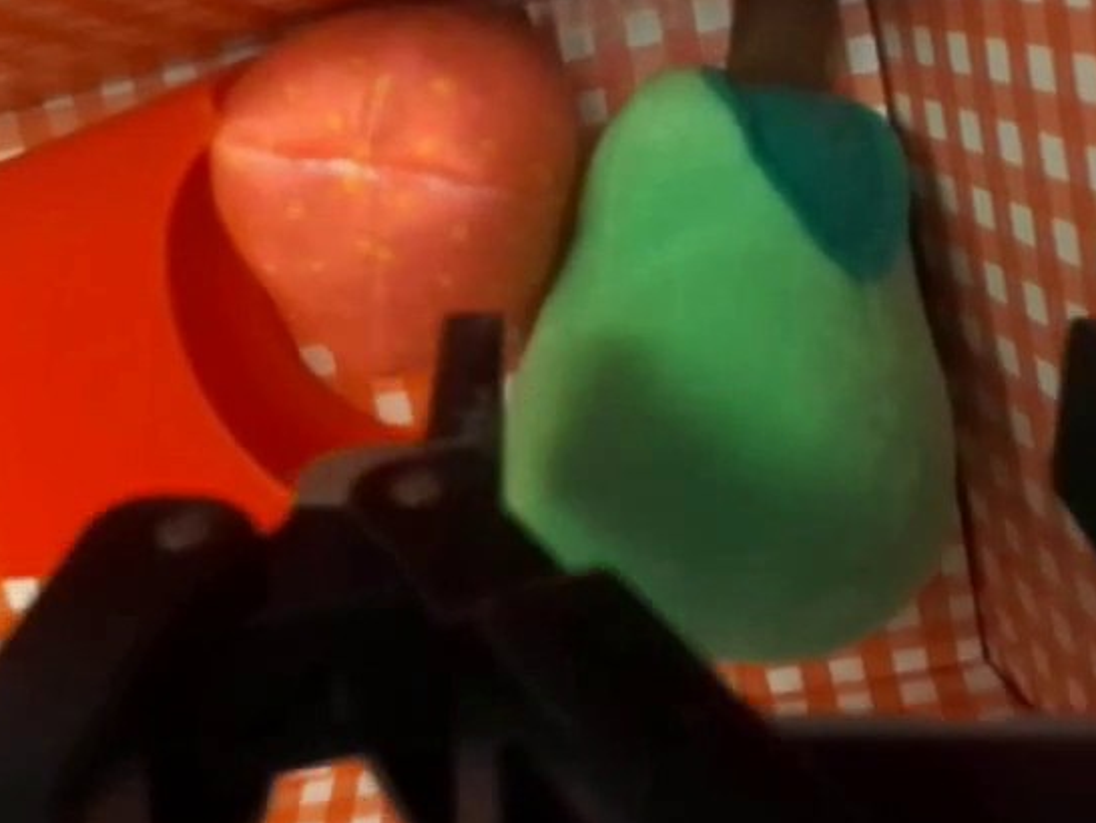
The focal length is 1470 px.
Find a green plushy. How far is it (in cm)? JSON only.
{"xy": [727, 444], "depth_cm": 17.9}
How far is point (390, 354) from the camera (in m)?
0.207
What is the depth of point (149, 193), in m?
0.213
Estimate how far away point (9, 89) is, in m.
0.220
